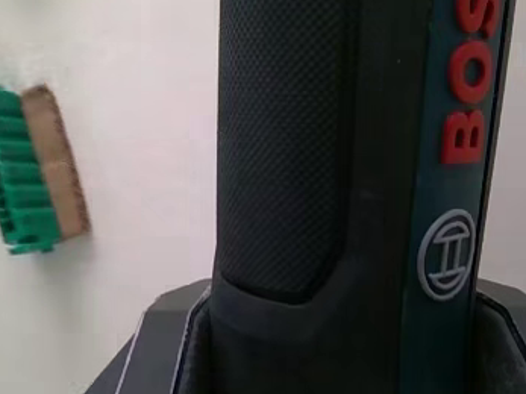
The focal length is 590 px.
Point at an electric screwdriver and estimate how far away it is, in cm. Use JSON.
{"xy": [366, 14], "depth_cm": 6.1}
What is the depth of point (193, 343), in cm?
7.6
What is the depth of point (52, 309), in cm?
18.3
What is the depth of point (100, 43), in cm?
16.0
